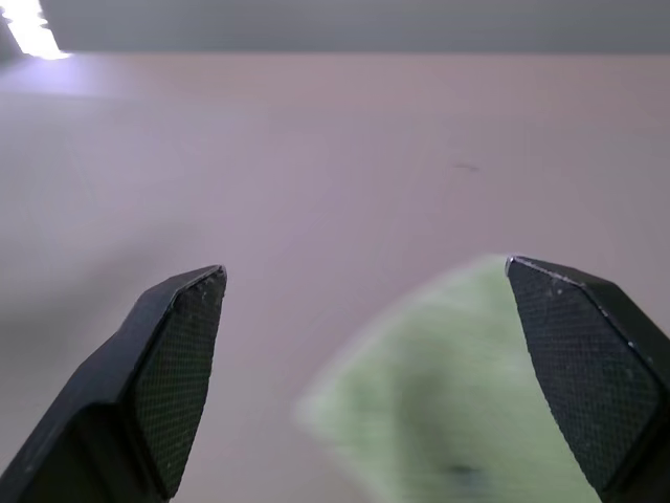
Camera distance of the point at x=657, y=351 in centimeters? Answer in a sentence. That's 6.1 cm.
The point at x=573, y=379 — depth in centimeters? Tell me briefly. Roughly 7.5 cm from the viewpoint.
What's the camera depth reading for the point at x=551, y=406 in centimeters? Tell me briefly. Estimated at 8.3 cm.
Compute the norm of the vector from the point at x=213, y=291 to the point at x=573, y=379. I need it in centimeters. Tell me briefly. About 7.5 cm apart.
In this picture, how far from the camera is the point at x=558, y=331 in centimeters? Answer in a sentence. The point at x=558, y=331 sits about 8.0 cm away.
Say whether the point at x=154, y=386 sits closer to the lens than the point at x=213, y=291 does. Yes
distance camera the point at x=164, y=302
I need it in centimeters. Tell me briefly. Roughly 7.1 cm.
